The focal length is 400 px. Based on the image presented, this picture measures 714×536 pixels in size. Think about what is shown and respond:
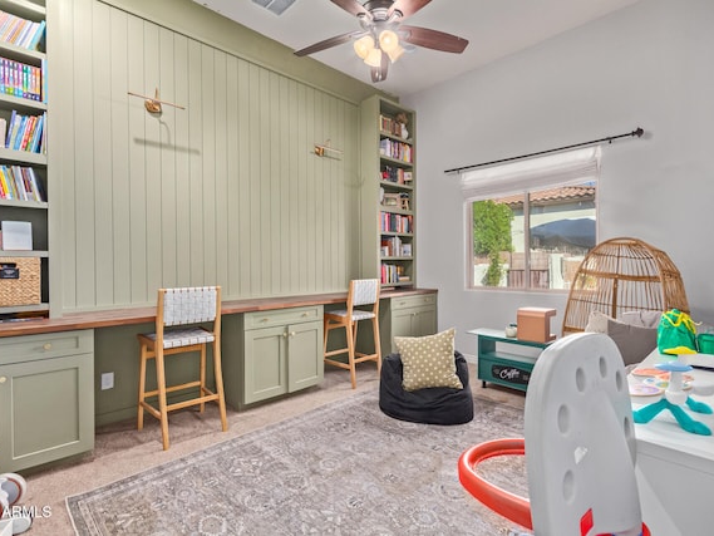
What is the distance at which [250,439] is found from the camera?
2.53 metres

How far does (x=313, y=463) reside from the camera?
221 cm

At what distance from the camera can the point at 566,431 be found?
644mm

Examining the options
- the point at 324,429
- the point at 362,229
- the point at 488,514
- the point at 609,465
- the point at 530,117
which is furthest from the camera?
the point at 362,229

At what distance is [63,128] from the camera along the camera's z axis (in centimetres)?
254

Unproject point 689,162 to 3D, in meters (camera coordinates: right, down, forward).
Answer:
(2.51, -0.80, 2.94)

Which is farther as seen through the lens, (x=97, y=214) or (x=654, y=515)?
(x=97, y=214)

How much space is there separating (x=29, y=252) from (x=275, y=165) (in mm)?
2057

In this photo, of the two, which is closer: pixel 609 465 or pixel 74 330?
pixel 609 465

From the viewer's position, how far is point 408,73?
4.35m

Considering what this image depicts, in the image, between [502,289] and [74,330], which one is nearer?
[74,330]

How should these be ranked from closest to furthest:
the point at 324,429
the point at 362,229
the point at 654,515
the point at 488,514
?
the point at 654,515
the point at 488,514
the point at 324,429
the point at 362,229

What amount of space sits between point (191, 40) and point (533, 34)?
3004 millimetres

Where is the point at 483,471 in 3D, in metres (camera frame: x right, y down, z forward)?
(0.68, 1.09, 2.11)

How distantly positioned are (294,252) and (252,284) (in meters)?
0.55

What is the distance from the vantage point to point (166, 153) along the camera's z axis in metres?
3.08

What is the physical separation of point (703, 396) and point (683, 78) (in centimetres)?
290

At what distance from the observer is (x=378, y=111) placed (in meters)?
4.35

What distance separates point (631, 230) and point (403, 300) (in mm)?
2175

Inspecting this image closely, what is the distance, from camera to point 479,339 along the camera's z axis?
11.5ft

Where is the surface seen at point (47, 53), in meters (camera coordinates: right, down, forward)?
(-1.80, -1.25, 2.33)

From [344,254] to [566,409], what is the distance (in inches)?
151

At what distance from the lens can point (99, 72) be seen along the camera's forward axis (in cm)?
276
